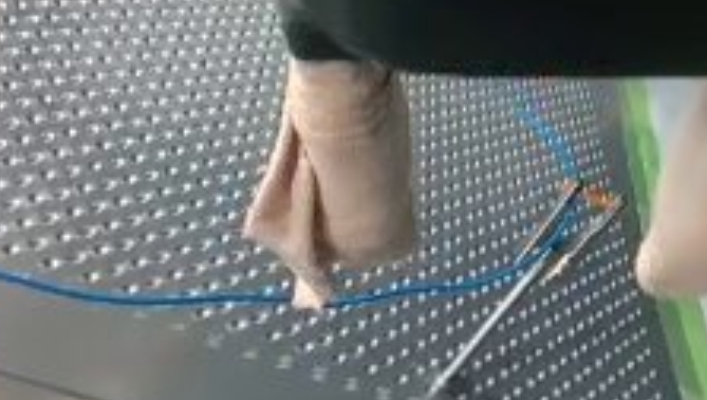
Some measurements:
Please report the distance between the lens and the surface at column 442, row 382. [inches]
22.8 in
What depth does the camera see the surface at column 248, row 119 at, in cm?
68.1 cm
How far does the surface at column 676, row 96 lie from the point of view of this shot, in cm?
106.5 cm
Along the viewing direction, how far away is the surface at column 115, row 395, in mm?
483 mm
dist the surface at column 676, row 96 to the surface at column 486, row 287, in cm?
51.9 cm
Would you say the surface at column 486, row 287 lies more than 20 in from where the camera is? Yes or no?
yes
